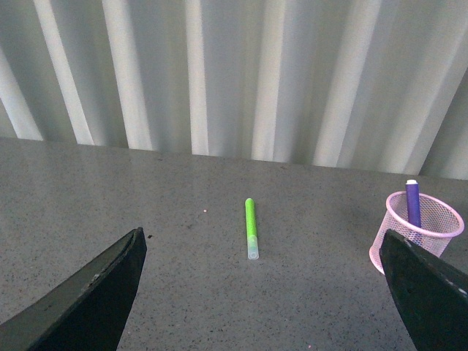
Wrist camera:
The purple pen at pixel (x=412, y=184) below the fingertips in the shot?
No.
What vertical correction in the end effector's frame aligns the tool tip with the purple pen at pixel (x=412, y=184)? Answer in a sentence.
Move 5.4 inches down.
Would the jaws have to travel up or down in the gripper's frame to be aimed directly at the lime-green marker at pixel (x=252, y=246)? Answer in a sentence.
Shift down.
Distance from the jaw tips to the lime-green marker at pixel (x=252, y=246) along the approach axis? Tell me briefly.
The lime-green marker at pixel (x=252, y=246): 9.8 inches.
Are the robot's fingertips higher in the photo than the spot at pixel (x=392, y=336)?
Yes.
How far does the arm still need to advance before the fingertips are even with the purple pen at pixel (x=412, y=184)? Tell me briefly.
The purple pen at pixel (x=412, y=184): 10.4 inches.
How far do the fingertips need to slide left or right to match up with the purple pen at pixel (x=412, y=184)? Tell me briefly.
About 9.3 inches right.
